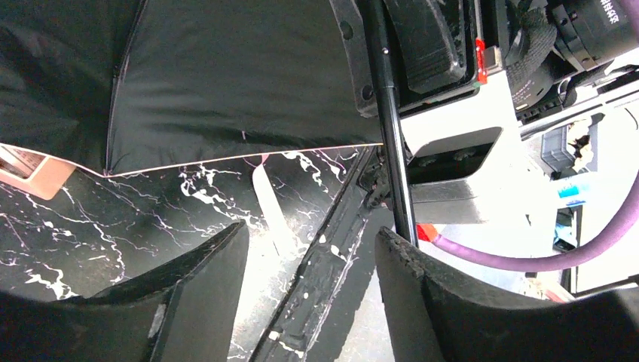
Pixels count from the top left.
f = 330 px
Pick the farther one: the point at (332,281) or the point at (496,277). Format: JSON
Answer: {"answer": "point at (496,277)"}
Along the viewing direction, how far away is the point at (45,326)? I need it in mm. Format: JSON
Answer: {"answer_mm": 40}
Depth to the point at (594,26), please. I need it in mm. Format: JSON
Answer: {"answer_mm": 168}
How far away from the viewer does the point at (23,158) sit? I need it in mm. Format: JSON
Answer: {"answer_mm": 328}
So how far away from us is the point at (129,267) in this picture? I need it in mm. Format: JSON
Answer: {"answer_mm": 412}
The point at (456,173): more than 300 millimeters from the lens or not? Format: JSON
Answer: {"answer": false}
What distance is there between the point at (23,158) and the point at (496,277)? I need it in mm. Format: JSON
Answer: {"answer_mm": 829}
